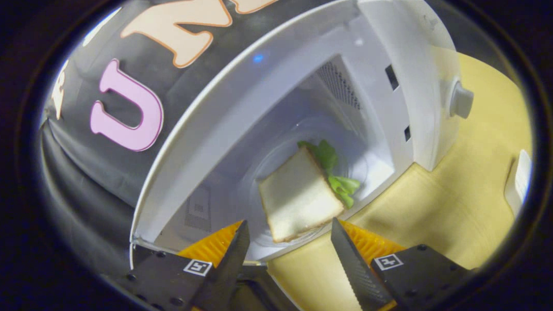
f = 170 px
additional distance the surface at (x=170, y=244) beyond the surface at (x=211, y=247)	2.1 inches.
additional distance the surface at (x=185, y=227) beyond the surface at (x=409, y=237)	2.2 inches.
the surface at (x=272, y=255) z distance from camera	9.1 inches.
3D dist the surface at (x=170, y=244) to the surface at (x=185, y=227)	2.0 inches.
